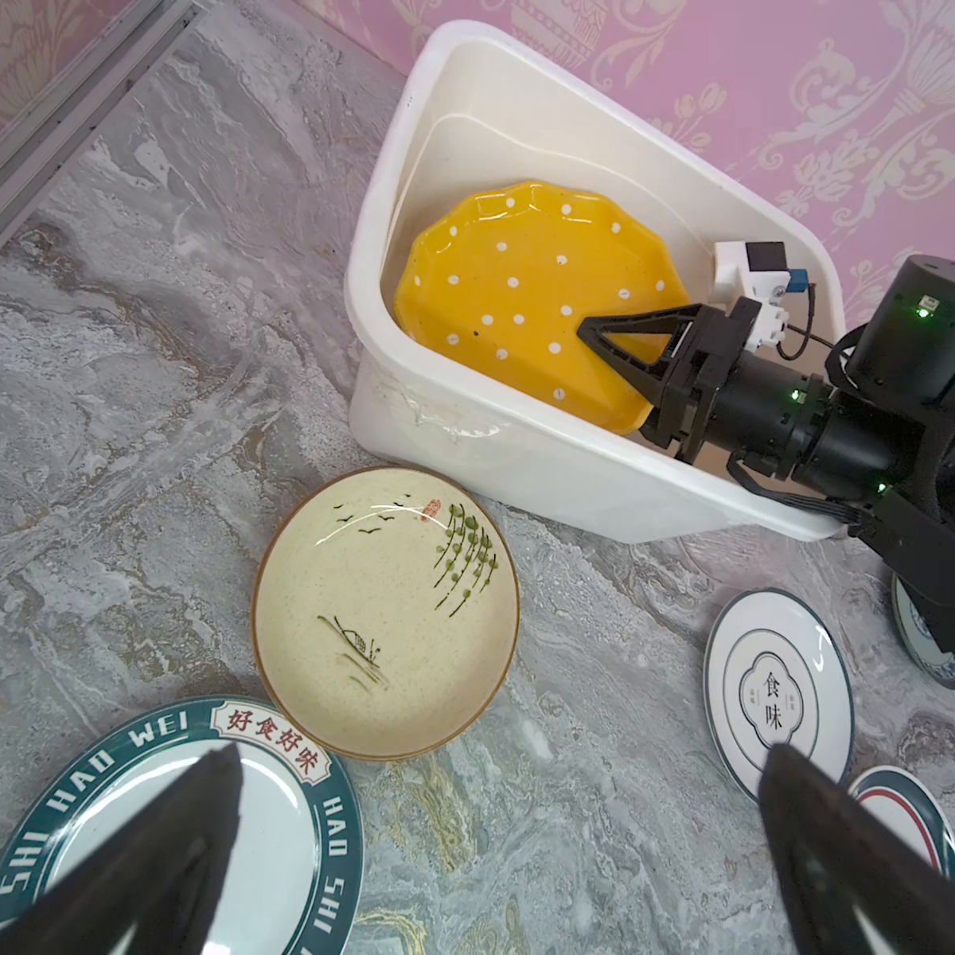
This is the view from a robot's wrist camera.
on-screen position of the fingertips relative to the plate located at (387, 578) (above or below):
Below.
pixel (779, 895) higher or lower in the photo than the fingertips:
Lower.
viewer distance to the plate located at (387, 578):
38 centimeters.
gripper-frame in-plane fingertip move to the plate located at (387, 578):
8 centimeters left / 15 centimeters down.
